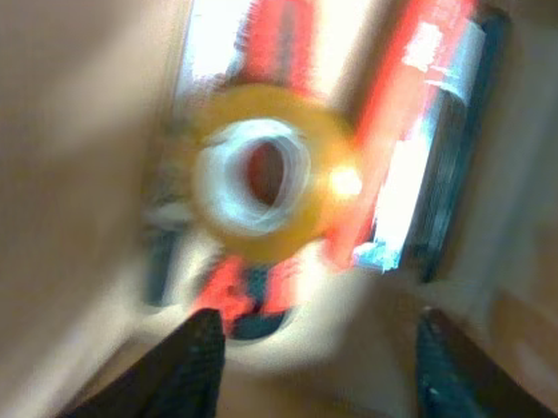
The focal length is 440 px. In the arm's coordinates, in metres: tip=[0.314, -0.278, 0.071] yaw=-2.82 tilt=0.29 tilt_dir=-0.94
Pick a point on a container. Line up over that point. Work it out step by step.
Container: at (4, 138)
Going straight down, the gripper lands at: (326, 246)
Offset right in the picture ~ -0.133 m
Offset up in the picture ~ 0.035 m
Picture right, in the arm's axes = (cos(yaw), sin(yaw)) = (cos(-2.82), sin(-2.82)) = (-0.949, -0.316)
Picture up, in the arm's axes = (-sin(yaw), cos(yaw)) = (0.316, -0.949)
Move = offset right * picture right + offset up * picture up = -0.133 * (-0.949, -0.316) + 0.035 * (0.316, -0.949) = (0.137, 0.009) m
New position = tip + move = (0.314, -0.278) + (0.137, 0.009) = (0.451, -0.269) m
Length of the move = sqrt(0.137**2 + 0.009**2) = 0.137 m
Already lined up (within 0.02 m)? 0.137 >= 0.02, so no
